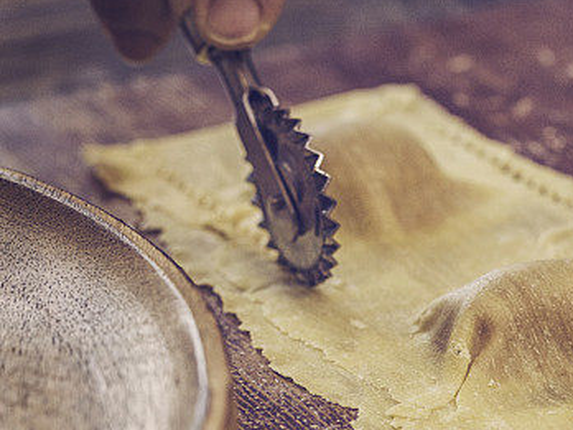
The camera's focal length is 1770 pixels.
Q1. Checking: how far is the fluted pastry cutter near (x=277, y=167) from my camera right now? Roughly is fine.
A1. About 35 centimeters

